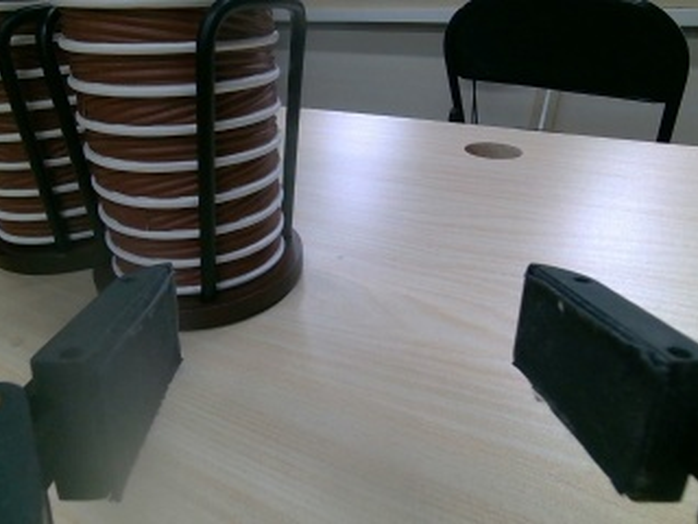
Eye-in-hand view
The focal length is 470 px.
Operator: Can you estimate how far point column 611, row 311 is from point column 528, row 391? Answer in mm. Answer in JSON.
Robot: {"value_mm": 113}
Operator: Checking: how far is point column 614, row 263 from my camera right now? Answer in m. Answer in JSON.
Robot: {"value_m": 0.273}
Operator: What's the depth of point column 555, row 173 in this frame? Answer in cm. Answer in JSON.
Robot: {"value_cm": 39.5}
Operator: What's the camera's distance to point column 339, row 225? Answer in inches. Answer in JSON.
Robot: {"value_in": 11.9}
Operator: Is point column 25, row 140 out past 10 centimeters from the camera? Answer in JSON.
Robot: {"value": true}
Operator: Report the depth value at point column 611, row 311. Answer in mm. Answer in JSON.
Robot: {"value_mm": 82}
